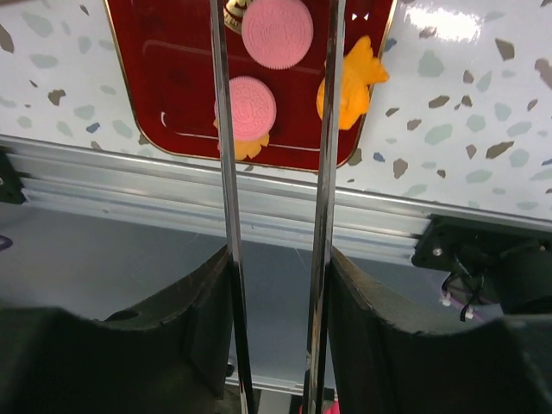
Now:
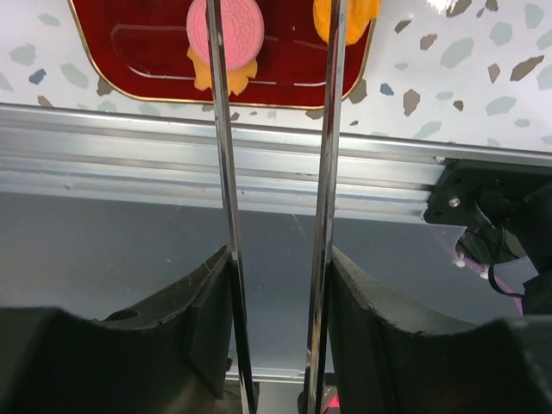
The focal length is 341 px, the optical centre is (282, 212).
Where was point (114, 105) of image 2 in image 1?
[151, 152]
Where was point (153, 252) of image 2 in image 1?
[171, 268]
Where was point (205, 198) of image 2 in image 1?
[220, 229]
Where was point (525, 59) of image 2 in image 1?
[498, 142]
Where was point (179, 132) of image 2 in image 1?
[202, 176]
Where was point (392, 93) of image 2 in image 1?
[383, 160]
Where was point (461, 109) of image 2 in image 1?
[443, 177]
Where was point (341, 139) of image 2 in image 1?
[339, 191]
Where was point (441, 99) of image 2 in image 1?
[426, 168]
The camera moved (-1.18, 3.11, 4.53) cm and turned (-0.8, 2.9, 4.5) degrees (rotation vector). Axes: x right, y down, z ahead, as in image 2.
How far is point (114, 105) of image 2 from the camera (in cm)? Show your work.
Same point in image 1: (151, 152)
Lens distortion: small
With the camera's turn undone = (151, 152) rotated by (0.8, -2.9, -4.5) degrees = (126, 157)
Disparity in y = 157 - 105 = 52 px
Pixels from centre = 157 - 212 = -55 px
Depth = (focal length × move down - pixels from centre × move ahead) / disparity = (341 × 3.11 - (-55) × 4.53) / 52 = (1060.51 - (-249.15)) / 52 = 1309.66 / 52 = 25.2 cm
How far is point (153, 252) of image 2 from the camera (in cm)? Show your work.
Same point in image 1: (171, 268)
Lens distortion: small
With the camera's turn undone = (171, 268) rotated by (0.8, -2.9, -4.5) degrees = (157, 273)
Disparity in y = 273 - 252 = 21 px
Pixels from centre = 273 - 212 = 61 px
Depth = (focal length × move down - pixels from centre × move ahead) / disparity = (341 × 3.11 - 61 × 4.53) / 21 = (1060.51 - 276.33) / 21 = 784.18 / 21 = 37.3 cm
